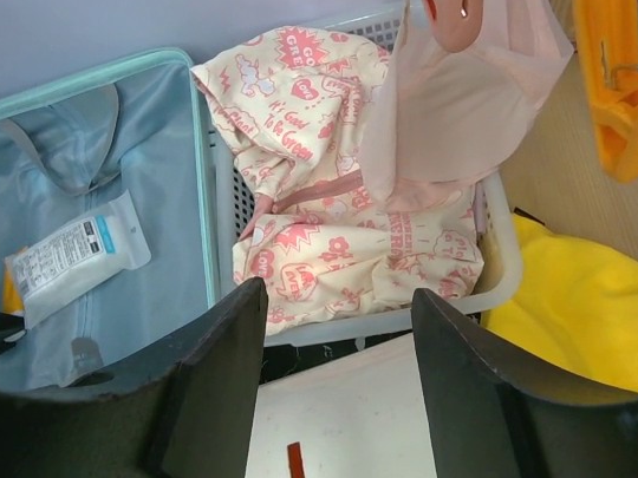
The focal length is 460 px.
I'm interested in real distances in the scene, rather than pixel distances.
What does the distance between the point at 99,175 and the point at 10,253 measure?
0.16 m

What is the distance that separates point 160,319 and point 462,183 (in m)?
0.36

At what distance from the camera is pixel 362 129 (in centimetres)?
46.3

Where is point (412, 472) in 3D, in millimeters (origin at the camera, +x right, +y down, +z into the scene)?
(45, 112, 218)

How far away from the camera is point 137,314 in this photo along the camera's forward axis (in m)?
0.54

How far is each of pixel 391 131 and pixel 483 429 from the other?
0.28m

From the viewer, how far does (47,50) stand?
0.54m

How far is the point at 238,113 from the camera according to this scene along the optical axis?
0.47 m

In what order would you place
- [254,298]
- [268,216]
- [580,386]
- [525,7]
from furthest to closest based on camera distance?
[268,216] → [525,7] → [254,298] → [580,386]

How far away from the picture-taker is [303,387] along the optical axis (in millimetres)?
280

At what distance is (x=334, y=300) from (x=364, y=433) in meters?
0.17

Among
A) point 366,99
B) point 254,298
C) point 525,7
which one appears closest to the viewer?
point 254,298

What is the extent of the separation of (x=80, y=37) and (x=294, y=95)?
264 millimetres

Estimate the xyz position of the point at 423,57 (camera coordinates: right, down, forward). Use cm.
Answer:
(6.7, -11.7, 29.2)

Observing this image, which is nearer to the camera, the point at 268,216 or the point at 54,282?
the point at 268,216

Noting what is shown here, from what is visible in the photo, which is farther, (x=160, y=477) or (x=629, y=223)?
(x=629, y=223)

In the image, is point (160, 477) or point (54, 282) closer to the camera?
point (160, 477)

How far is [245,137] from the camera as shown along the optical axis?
0.48m

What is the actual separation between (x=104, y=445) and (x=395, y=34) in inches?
21.06

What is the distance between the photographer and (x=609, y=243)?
1.464 ft

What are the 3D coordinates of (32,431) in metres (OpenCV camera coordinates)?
(-0.028, 0.019, 0.046)

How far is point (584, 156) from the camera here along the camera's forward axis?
48.5 centimetres

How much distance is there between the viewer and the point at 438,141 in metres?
0.37
